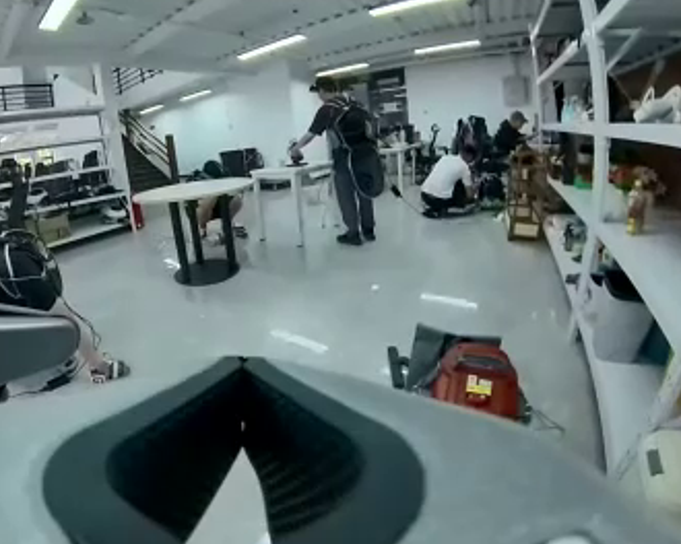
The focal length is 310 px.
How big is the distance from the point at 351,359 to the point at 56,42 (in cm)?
478.5

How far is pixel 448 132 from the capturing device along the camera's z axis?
5115mm

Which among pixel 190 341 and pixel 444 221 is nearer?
pixel 190 341

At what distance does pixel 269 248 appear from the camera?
116.09 inches

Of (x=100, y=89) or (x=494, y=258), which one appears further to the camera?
(x=100, y=89)

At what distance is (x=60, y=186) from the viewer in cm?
275.6

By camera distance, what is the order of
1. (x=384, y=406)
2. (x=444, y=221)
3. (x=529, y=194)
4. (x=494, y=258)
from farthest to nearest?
(x=444, y=221), (x=529, y=194), (x=494, y=258), (x=384, y=406)

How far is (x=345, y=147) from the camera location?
2.617 meters

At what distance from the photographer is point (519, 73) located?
488.8 cm

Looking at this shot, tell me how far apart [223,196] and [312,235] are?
1214 mm

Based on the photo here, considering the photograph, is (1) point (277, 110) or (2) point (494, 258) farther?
(1) point (277, 110)

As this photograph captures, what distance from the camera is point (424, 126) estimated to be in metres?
5.052

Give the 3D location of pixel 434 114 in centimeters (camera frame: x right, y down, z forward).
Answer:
(172.2, -258.7, 499.8)

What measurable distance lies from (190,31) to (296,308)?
154.72 inches

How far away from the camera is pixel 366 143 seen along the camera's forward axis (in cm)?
264.1

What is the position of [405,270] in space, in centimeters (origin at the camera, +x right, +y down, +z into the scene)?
(48.2, -0.3, 240.7)

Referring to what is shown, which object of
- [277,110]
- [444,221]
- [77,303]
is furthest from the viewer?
[277,110]

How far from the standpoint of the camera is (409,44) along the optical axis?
178.48 inches

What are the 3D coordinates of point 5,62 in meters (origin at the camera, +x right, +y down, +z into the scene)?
(-3.840, -2.365, 1.714)

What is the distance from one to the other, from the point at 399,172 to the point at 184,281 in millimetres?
3868

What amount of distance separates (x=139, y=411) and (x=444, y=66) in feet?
20.262

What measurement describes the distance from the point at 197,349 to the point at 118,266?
1.714 meters

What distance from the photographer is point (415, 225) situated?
11.201 ft
